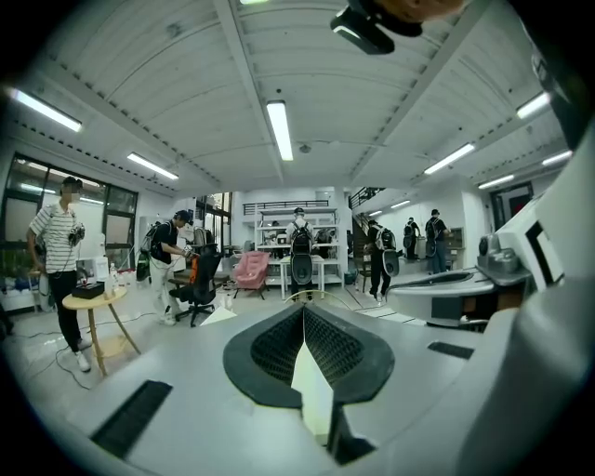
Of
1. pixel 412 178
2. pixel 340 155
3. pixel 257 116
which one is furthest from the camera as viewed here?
pixel 412 178

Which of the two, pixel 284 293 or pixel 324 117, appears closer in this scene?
pixel 324 117

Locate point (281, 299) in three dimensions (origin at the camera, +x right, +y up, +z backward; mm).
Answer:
(-379, -1200, -2456)

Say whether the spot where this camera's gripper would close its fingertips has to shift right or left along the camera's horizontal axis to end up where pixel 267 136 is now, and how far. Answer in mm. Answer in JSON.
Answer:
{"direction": "left", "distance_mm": 505}

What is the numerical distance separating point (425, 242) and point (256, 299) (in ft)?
18.21

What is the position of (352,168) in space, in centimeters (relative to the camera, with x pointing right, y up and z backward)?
(125.6, 164.2, -313.5)

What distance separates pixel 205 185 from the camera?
3.44m

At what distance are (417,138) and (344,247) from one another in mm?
2758

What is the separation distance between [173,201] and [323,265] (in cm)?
496.0

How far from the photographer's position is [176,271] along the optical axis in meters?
3.25

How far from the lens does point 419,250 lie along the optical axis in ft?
13.67

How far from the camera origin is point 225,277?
334.9cm

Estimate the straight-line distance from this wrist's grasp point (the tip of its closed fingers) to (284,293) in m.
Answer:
2.81

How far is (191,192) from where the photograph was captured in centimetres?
355.4

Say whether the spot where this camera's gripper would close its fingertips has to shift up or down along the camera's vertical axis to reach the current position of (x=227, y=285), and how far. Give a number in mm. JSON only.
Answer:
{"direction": "down", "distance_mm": 1171}

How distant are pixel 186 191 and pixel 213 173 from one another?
1.47 metres

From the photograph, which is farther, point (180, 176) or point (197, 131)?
point (180, 176)

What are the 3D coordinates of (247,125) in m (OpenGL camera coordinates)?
(-0.804, 1.642, -1.702)

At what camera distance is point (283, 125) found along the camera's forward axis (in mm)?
1419

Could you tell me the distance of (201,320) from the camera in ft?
4.99

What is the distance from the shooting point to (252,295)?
262.5 centimetres

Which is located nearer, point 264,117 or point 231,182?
point 264,117

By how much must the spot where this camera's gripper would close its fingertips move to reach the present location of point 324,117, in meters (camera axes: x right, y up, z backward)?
(0.323, 1.733, -1.520)

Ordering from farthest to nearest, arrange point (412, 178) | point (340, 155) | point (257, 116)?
point (412, 178) → point (340, 155) → point (257, 116)

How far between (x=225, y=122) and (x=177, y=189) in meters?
3.32

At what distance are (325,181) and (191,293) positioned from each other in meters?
3.68

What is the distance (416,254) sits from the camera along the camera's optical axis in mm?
4262
